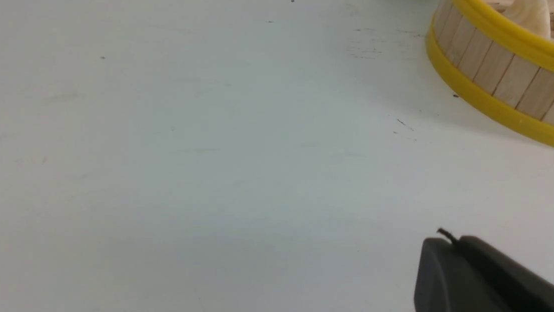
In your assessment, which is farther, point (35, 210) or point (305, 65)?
point (305, 65)

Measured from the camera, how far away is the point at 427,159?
295mm

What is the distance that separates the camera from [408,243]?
24.7 centimetres

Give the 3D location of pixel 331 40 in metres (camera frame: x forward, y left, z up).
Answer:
(0.386, -0.047, 0.099)

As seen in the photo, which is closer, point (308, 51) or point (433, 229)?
point (433, 229)

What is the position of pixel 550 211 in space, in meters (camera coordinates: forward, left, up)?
(0.275, -0.165, -0.033)

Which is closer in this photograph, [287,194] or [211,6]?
[287,194]

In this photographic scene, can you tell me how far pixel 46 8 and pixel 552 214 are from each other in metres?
0.399

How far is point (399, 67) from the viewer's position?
368 millimetres

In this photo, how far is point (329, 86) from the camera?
33.9cm

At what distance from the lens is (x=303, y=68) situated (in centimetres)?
35.2

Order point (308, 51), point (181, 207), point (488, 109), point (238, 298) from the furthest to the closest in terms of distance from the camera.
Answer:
1. point (308, 51)
2. point (488, 109)
3. point (181, 207)
4. point (238, 298)

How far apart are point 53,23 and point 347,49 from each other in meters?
0.236

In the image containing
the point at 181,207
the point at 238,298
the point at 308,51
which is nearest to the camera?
the point at 238,298

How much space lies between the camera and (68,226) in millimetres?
231

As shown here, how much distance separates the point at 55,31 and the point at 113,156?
0.146 m

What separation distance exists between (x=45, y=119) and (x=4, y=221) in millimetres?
78

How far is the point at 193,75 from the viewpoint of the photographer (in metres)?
0.331

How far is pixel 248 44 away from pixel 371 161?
0.488 ft

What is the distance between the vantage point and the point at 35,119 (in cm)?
28.1

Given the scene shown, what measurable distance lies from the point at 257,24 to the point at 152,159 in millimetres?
177

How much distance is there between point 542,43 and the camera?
291 mm

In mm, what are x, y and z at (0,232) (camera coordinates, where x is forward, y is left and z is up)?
(225, 137, -38)
